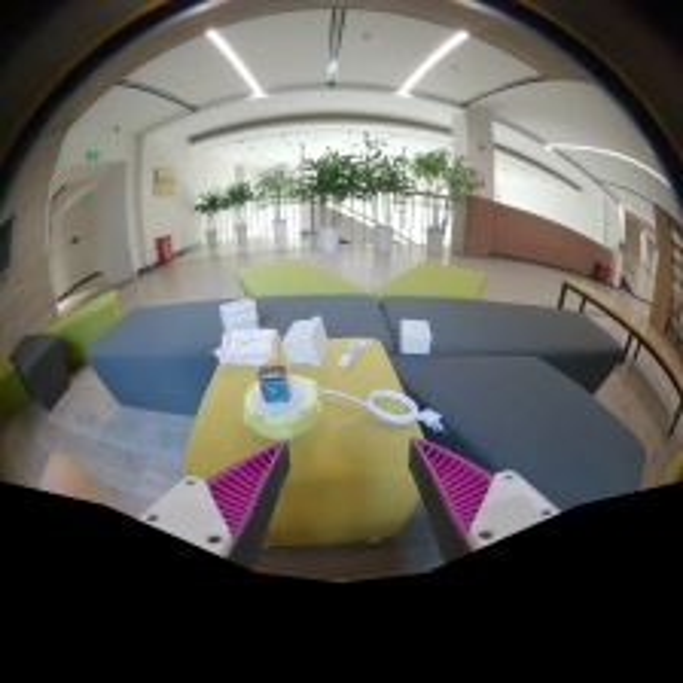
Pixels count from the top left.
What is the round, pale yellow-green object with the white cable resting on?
It is resting on the yellow block-shaped table or stool.
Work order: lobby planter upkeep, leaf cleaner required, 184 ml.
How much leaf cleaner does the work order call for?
184 ml
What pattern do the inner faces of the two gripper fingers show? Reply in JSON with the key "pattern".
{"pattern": "ridged stripes"}
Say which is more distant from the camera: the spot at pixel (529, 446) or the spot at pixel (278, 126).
The spot at pixel (278, 126).
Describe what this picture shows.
A two-fingered gripper faces a yellow seat or table holding a round device and a white cable, with dark grey benches and a row of potted plants in a bright lobby behind.
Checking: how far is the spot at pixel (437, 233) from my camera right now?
13.7 feet.
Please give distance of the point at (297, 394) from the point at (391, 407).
0.6 feet.
